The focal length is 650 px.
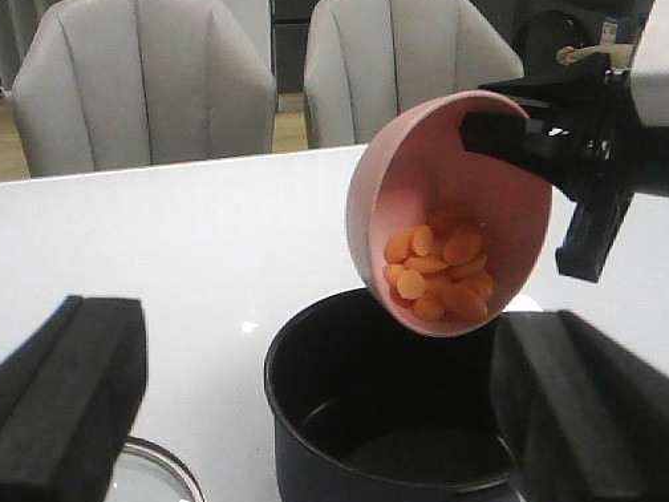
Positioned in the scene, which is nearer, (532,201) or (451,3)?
(532,201)

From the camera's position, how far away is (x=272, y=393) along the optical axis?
1.181ft

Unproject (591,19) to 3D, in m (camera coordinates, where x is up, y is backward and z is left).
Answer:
(0.732, -2.034, -0.811)

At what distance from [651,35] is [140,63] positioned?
1.181 metres

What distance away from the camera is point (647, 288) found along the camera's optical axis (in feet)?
2.015

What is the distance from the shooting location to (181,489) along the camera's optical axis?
1.373 feet

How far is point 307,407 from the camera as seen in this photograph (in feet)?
1.527

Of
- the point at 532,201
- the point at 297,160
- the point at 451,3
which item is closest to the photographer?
the point at 532,201

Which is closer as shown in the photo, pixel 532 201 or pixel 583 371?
pixel 583 371

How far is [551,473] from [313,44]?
1.270 m

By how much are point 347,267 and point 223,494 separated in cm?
27.8

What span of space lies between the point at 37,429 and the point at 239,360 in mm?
454

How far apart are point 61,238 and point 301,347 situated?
0.372 meters

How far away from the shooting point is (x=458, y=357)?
0.453 metres

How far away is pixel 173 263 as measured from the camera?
649 millimetres

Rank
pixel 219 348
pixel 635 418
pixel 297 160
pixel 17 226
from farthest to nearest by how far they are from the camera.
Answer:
pixel 297 160, pixel 17 226, pixel 219 348, pixel 635 418

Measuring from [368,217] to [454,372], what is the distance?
202 mm

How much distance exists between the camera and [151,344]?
53.8cm

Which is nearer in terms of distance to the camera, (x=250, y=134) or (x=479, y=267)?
(x=479, y=267)

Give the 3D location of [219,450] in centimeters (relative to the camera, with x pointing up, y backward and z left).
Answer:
(-13.1, -44.3, 7.6)

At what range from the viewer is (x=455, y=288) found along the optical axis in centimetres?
36.6

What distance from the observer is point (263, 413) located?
0.475m

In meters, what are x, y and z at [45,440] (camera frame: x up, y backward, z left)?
(-0.021, -0.074, 0.032)
